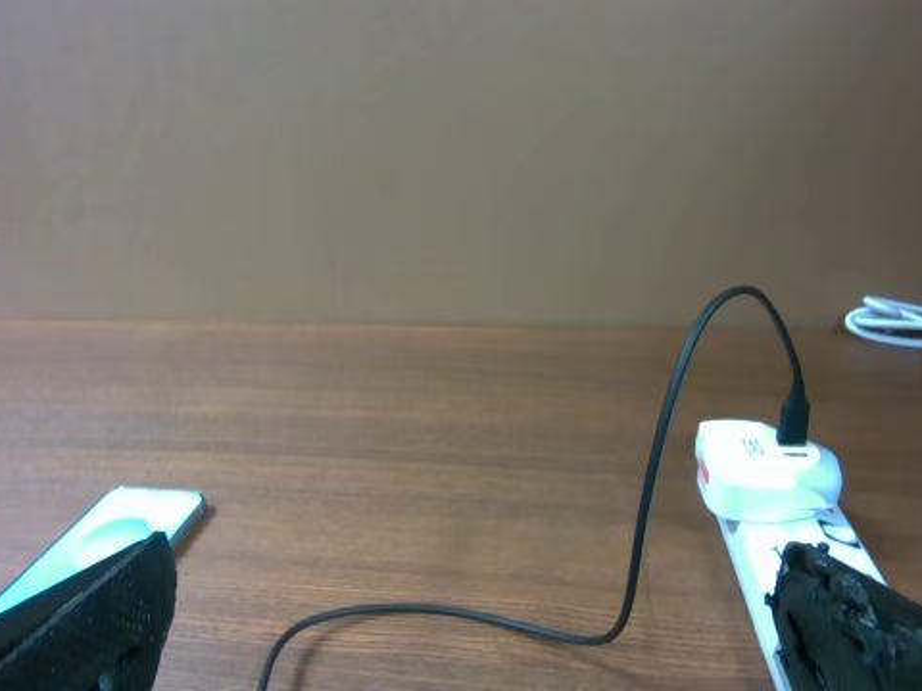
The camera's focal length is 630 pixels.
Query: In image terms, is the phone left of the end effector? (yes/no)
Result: Yes.
